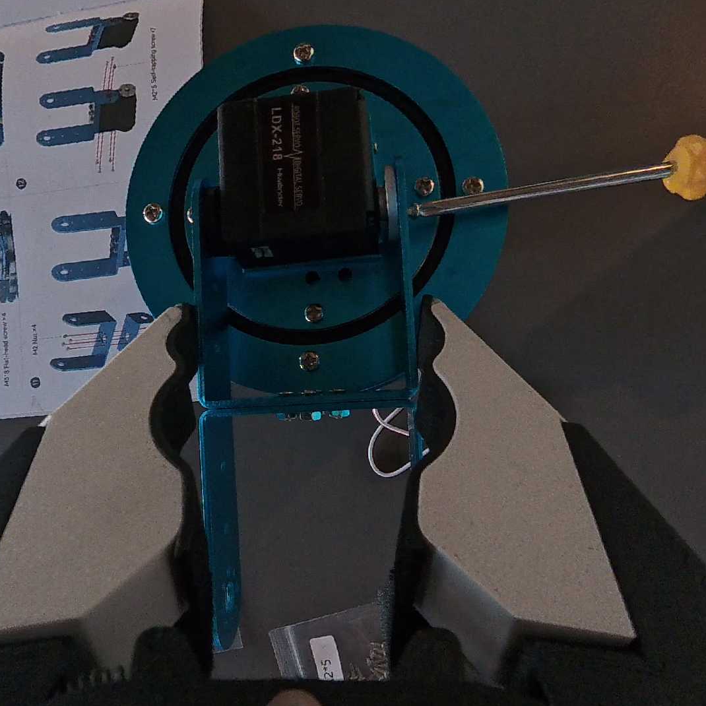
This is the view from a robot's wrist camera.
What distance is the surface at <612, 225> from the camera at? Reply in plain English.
The z-distance from the camera to the surface at <612, 225> is 234 millimetres.
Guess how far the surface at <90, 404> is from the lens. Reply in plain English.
The camera sees the surface at <90, 404> at a depth of 93 millimetres.
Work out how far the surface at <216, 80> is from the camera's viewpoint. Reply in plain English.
The distance between the lens and the surface at <216, 80> is 172 millimetres.
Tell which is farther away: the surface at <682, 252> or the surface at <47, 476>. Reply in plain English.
Of the surface at <682, 252> and the surface at <47, 476>, the one with the larger depth is the surface at <682, 252>.
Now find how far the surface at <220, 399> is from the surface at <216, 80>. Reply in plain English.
The distance of the surface at <216, 80> from the surface at <220, 399> is about 107 millimetres.
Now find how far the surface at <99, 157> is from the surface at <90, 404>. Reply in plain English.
The direct distance between the surface at <90, 404> and the surface at <99, 157> works out to 196 millimetres.
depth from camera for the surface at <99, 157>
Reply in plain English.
In camera coordinates, the surface at <99, 157> has a depth of 243 millimetres.
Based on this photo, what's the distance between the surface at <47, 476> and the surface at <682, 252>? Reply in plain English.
The estimated distance from the surface at <682, 252> to the surface at <47, 476> is 245 millimetres.
